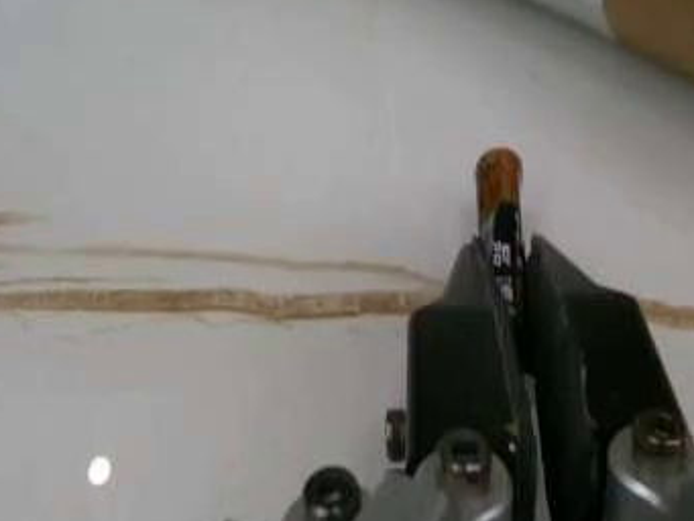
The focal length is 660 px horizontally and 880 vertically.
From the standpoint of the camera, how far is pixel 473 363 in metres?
0.097

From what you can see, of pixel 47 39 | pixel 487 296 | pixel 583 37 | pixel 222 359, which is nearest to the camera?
pixel 487 296

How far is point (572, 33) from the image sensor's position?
0.169 m

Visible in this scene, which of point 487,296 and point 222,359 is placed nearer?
point 487,296

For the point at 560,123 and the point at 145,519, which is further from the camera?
the point at 560,123

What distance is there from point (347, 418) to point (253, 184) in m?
0.054

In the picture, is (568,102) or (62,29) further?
(62,29)

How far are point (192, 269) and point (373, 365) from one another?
4.5 centimetres

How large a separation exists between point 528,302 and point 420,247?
1.07 inches

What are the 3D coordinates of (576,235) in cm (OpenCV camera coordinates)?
(4.9, -0.4, 13.4)

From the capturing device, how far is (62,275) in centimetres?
15.1

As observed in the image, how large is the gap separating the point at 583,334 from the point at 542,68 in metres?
0.082

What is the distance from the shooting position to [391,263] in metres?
0.139

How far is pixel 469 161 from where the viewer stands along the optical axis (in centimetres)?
15.0

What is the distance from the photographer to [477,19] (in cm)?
17.8

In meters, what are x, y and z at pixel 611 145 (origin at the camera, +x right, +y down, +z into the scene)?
(0.061, -0.020, 0.146)

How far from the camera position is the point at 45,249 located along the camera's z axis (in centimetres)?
15.7

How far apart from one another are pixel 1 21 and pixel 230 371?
13.2 centimetres

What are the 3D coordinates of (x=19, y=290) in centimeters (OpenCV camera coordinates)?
(-6.9, 0.5, 15.1)

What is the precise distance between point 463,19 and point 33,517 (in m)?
0.133

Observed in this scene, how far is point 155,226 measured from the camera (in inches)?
6.11

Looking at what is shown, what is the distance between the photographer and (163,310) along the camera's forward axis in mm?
142

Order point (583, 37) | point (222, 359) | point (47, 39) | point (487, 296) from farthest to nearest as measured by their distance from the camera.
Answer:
1. point (47, 39)
2. point (583, 37)
3. point (222, 359)
4. point (487, 296)
